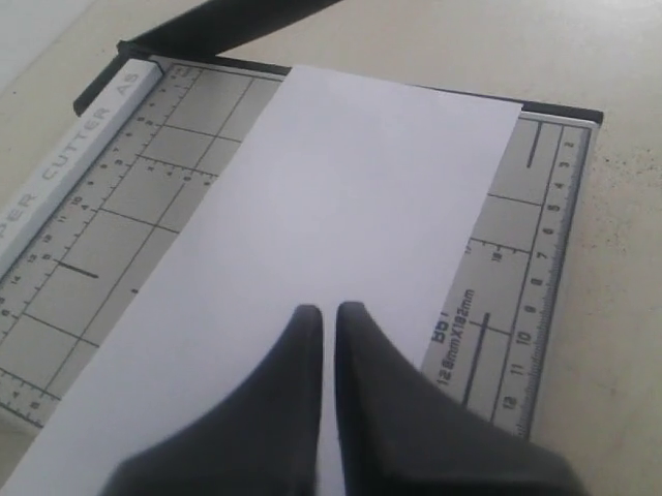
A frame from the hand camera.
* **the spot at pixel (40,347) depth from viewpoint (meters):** 0.186
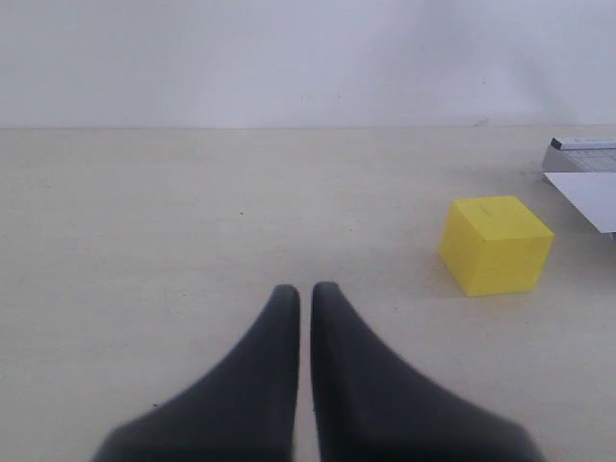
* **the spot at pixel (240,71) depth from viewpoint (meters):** 0.624
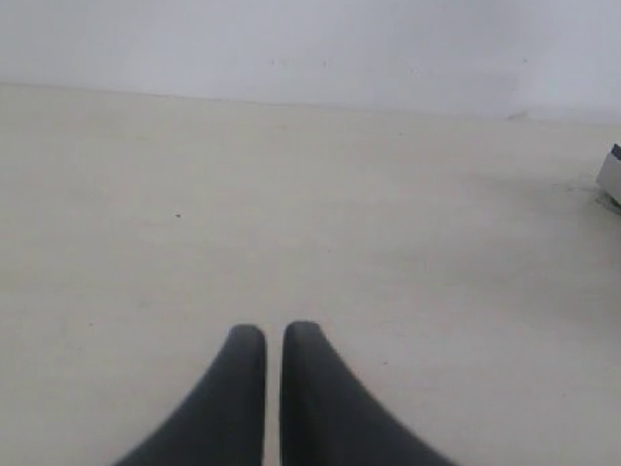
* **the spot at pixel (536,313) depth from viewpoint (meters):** 0.444
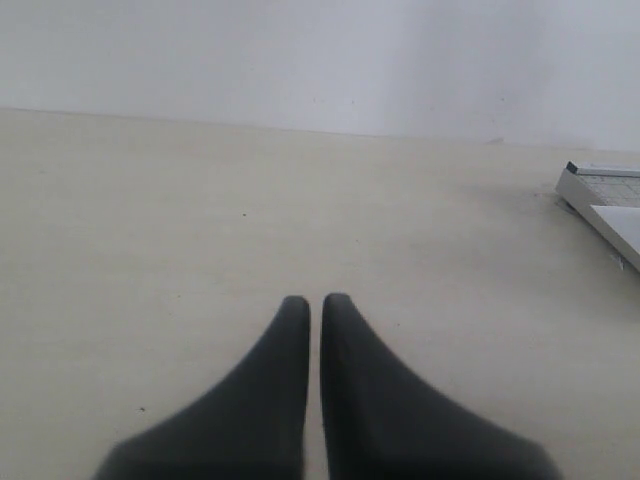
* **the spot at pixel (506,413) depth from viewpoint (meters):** 0.323
